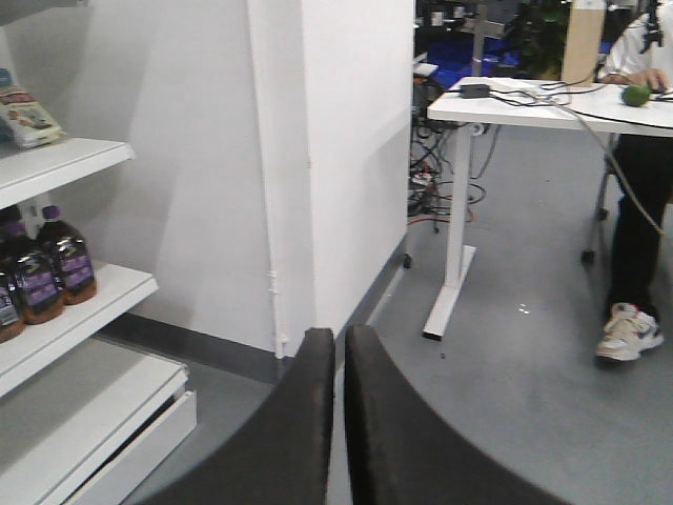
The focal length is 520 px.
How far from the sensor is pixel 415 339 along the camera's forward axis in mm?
1684

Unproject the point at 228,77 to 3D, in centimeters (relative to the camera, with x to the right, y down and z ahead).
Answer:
(-24.2, -36.0, 116.1)

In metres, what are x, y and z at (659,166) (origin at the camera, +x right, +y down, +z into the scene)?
(1.055, -0.233, 1.699)

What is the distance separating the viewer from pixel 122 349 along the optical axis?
137.4 centimetres

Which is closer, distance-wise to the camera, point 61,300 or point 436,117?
point 61,300

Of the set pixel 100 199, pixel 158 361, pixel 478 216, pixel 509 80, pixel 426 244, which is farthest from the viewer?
pixel 478 216

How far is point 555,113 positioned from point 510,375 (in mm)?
748

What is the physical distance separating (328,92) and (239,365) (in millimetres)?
830

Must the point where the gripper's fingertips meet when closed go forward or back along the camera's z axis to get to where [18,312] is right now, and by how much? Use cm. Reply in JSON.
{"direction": "forward", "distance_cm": 88.4}

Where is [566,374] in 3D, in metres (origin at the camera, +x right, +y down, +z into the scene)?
(0.670, 0.398, 1.521)

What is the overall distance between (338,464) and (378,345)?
4.073ft

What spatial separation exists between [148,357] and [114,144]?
0.564 m

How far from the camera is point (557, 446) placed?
1.278 meters

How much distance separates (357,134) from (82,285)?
0.779m

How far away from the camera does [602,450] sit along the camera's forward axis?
126.7 cm

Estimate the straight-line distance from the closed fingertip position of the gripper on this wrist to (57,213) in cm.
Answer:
110.2

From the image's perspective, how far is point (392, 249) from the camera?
1.967 meters

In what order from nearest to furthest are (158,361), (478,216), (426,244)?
(158,361), (426,244), (478,216)

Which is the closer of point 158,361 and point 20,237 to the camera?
point 20,237

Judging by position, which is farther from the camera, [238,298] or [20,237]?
[238,298]

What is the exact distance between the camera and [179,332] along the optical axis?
1.578 m

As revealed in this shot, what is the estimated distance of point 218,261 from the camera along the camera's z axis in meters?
1.398

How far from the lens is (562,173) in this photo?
3154mm

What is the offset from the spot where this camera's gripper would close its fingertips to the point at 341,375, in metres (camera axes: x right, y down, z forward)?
(0.013, 0.367, 1.373)

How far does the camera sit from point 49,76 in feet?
4.445

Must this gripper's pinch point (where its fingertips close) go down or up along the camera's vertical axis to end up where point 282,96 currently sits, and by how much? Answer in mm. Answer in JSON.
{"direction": "up", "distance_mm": 338}

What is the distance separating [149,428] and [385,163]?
1.045 meters
